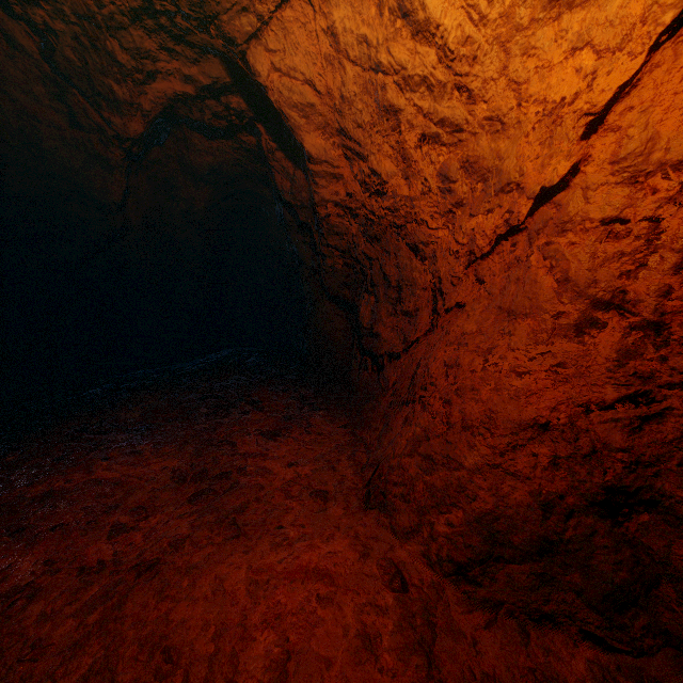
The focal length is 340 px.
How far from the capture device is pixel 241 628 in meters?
1.38

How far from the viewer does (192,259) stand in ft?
18.1

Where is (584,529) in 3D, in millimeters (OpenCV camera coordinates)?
(1050, 814, 1477)

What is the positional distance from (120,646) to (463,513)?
60.6 inches

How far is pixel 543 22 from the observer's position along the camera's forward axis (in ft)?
6.30

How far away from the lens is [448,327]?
102 inches

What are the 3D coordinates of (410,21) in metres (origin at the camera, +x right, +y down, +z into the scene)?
(0.50, -2.32, 2.48)

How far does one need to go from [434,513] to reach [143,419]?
3.07 metres

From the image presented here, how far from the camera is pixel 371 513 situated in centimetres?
204

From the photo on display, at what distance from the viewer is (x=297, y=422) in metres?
3.38

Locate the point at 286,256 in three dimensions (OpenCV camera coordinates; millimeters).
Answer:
(-935, -1444, 5812)

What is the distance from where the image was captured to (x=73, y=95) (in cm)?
399

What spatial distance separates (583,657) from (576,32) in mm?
2862

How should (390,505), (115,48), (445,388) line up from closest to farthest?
(390,505) → (445,388) → (115,48)

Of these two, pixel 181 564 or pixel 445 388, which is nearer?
pixel 181 564

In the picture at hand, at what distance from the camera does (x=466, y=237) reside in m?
2.65

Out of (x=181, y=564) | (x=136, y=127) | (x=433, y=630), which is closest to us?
(x=433, y=630)

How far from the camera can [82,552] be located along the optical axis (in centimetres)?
188

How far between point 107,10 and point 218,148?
168 centimetres

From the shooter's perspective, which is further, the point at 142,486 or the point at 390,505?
the point at 142,486

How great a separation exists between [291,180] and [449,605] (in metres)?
4.83

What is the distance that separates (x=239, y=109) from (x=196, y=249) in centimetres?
214

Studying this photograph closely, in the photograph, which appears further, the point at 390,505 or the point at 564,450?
the point at 390,505
